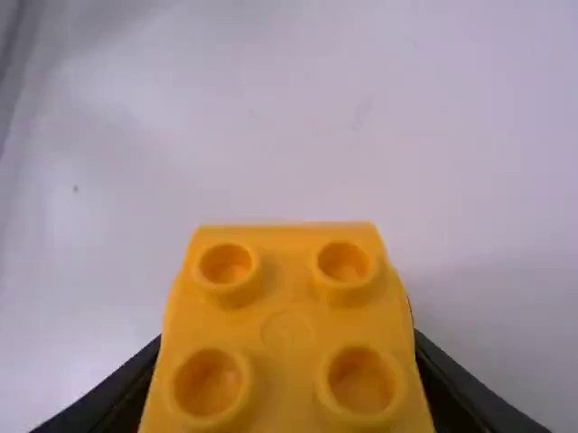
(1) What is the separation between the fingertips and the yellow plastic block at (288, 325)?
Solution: ~3.4 centimeters
